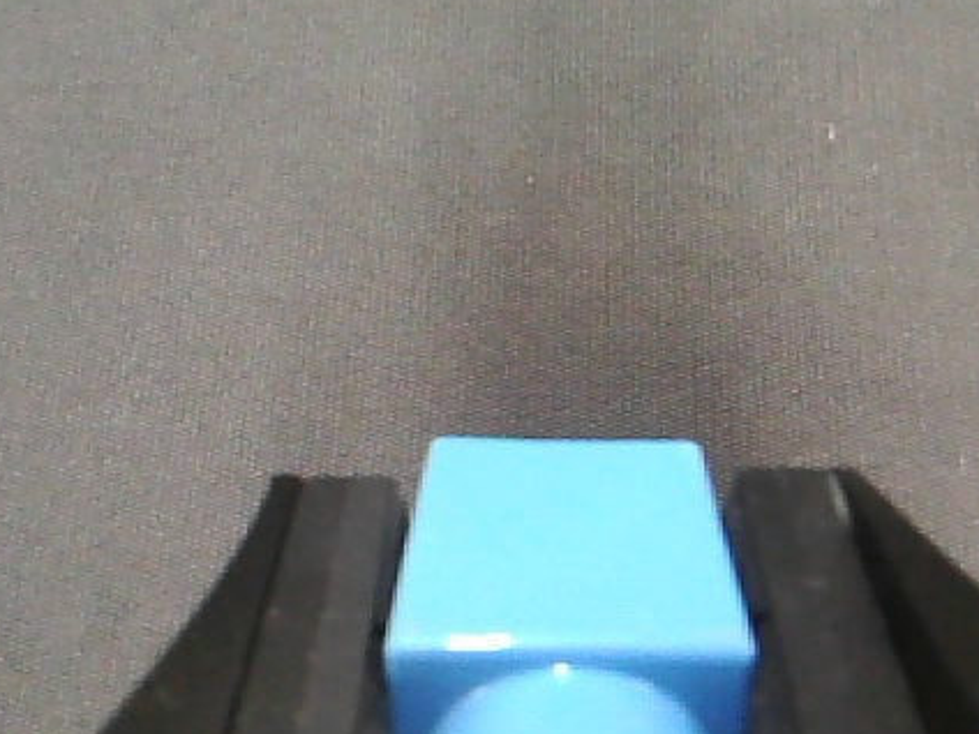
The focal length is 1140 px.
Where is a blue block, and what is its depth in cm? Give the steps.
Location: (573, 654)
Opposite edges: (389, 639), (751, 639)
Apparent size = 751 - 389 = 362 px
Actual size ≈ 2.7 cm
Distance from the camera = focal length · actual size / apparent size = 1140 · 2.7 / 362 = 8.5 cm
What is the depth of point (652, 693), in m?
0.08
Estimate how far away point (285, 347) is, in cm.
30.8
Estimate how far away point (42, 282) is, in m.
0.32
